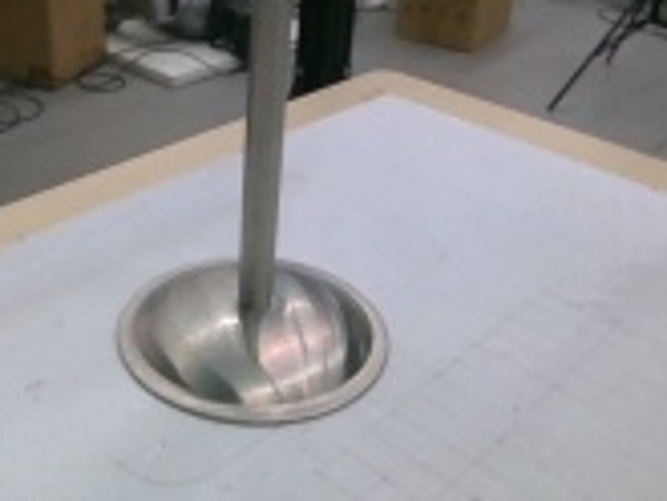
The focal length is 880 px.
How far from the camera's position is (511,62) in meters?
2.93

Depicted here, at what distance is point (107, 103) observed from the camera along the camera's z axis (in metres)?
2.32

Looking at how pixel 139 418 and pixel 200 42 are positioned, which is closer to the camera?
pixel 139 418

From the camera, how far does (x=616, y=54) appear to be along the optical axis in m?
3.03

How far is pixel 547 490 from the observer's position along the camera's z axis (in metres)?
0.42

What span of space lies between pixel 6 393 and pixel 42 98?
2056 millimetres

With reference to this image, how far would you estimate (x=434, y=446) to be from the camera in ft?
1.42

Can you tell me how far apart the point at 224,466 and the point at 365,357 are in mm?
108

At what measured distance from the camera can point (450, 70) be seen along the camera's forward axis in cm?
281.0

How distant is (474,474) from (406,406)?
0.05 metres

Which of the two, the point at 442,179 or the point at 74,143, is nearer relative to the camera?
the point at 442,179

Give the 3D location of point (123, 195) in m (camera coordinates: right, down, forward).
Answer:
(-0.150, -0.039, 0.613)

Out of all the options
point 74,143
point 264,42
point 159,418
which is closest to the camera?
point 264,42

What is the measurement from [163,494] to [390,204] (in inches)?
12.20

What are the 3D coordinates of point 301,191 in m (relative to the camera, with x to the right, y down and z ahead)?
(-0.025, -0.044, 0.644)

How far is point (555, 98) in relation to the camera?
2.64m

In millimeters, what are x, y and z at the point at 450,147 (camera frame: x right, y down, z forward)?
(95, -86, 732)

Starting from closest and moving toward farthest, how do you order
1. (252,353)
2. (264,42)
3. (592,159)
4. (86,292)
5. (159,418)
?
(264,42) < (159,418) < (252,353) < (86,292) < (592,159)

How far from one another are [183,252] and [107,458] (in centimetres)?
18.1

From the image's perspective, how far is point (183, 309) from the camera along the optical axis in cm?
49.9

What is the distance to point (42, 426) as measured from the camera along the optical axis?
0.41 metres

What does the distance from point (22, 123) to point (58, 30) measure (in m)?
0.34

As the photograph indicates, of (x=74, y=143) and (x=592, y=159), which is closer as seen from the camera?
(x=592, y=159)
